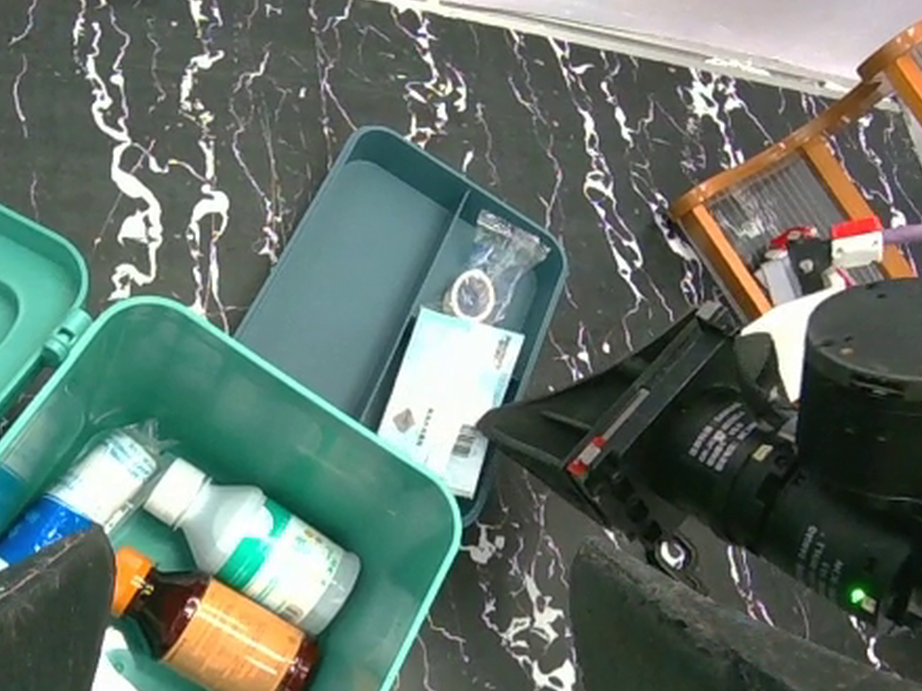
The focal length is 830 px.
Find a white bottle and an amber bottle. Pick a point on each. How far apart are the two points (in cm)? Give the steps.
White bottle: at (246, 540), depth ≈ 36.5 cm
Amber bottle: at (208, 633), depth ≈ 34.7 cm
Difference in the image plane ≈ 3.9 cm
Depth difference = 36.5 - 34.7 = 1.8 cm
Distance = √(difference in the image plane² + depth difference²) = √(3.9² + 1.8²) = 4.3 cm
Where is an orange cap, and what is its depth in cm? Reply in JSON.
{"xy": [135, 566], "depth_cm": 35.3}
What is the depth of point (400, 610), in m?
0.32
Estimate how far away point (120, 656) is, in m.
0.37
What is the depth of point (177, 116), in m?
0.48
